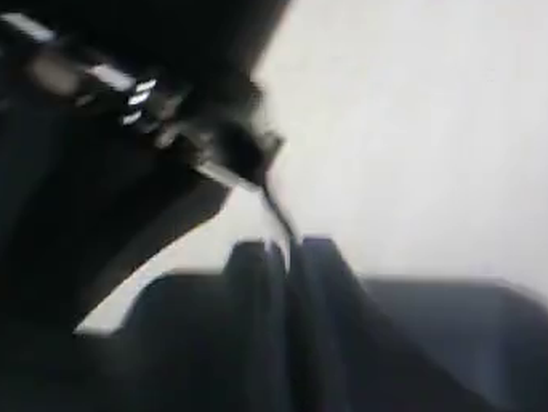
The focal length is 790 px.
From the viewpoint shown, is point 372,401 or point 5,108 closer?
point 372,401

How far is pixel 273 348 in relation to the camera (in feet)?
0.282

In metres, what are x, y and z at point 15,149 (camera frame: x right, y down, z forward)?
(-0.036, -0.008, 0.112)

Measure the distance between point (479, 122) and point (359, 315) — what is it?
16.42 inches

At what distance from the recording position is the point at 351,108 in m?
0.534

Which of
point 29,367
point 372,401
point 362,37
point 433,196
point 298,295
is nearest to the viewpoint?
point 372,401

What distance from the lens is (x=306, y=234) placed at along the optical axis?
17.81 inches

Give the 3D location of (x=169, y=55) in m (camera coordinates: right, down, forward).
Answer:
(-0.015, -0.021, 0.111)

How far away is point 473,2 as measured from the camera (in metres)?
0.597

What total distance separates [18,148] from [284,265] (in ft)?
0.134

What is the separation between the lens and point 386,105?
0.525 meters

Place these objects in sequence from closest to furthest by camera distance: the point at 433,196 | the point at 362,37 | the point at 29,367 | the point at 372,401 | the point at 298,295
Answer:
the point at 372,401, the point at 298,295, the point at 29,367, the point at 433,196, the point at 362,37

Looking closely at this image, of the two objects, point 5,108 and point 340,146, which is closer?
point 5,108

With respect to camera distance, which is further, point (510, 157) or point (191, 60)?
point (510, 157)

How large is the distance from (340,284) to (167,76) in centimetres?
3.9

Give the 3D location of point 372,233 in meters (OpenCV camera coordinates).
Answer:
(0.055, 0.015, 0.440)

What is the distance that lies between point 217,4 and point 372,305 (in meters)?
0.050

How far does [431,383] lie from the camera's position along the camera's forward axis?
3.05 inches

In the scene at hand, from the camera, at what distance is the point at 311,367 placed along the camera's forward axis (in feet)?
0.270

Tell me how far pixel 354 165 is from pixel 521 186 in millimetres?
102

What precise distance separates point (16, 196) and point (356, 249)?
0.331 metres

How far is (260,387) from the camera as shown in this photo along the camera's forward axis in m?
0.077

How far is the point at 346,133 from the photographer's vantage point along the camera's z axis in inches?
20.20
